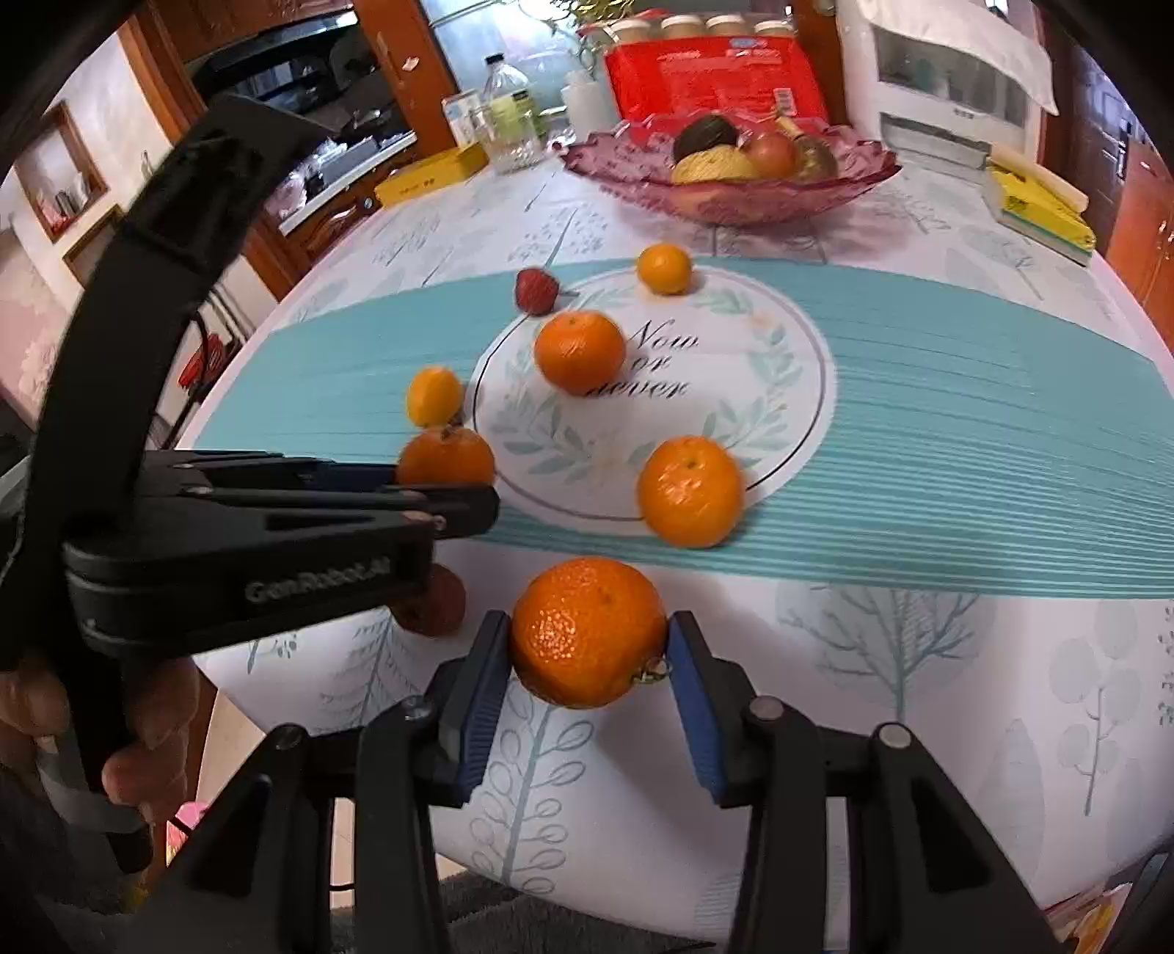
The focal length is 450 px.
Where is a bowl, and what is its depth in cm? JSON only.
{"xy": [629, 160], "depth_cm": 32.8}
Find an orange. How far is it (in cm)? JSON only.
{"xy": [588, 621], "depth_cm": 10.5}
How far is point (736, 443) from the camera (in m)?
0.19
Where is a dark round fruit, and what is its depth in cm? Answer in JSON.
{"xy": [711, 130], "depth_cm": 26.6}
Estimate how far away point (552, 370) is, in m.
0.21
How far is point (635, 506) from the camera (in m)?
0.19
